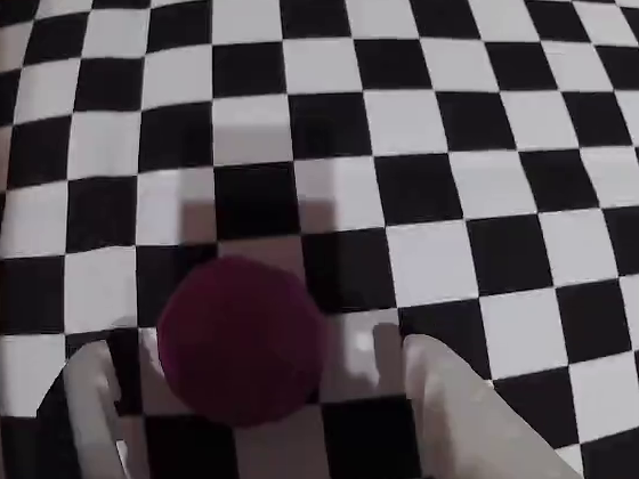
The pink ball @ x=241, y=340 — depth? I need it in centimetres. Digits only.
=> 11.3
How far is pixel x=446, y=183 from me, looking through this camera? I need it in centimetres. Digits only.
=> 15.7
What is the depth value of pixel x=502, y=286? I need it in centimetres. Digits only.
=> 14.8
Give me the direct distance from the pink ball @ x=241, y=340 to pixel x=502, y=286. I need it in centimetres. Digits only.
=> 6.9
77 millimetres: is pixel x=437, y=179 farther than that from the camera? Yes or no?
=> yes
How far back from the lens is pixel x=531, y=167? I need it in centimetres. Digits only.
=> 16.1
